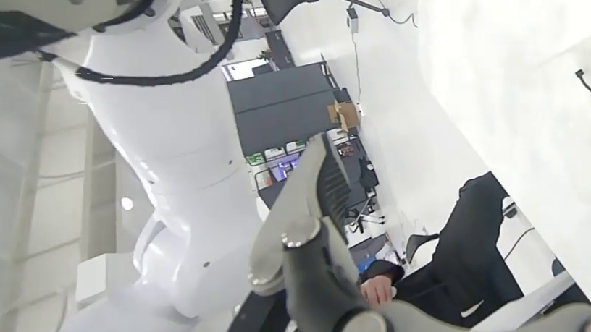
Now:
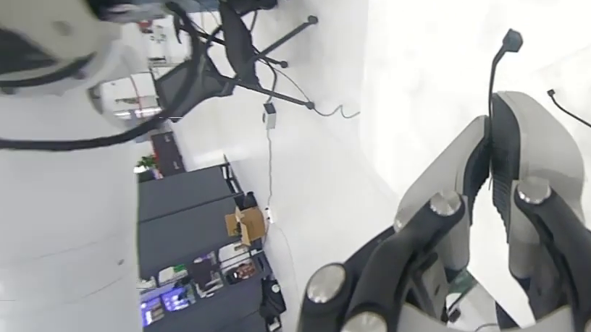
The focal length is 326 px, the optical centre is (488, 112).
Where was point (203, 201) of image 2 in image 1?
[309, 93]
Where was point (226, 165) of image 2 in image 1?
[323, 63]
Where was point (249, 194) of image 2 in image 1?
[344, 89]
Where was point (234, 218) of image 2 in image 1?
[334, 108]
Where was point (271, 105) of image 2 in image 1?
[353, 10]
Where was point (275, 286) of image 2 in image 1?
[369, 165]
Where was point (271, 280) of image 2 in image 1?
[366, 160]
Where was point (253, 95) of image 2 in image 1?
[336, 0]
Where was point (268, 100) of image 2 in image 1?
[349, 5]
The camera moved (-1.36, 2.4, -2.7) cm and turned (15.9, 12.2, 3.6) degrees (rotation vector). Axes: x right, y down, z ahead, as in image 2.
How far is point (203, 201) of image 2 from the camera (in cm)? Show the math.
Same point in image 1: (309, 93)
Lens distortion: small
With the camera's turn undone = (309, 93) rotated by (-15.9, -12.2, -3.6) degrees = (199, 206)
Parallax in y = 206 − 201 = 5 px, too small to triangulate
Depth ≈ 381.4 cm
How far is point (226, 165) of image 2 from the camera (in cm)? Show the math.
Same point in image 1: (323, 63)
Lens distortion: small
With the camera's turn undone = (323, 63) rotated by (-15.9, -12.2, -3.6) degrees = (223, 168)
Parallax in x = 223 − 226 = -3 px, too small to triangulate
Depth ≈ 411.5 cm
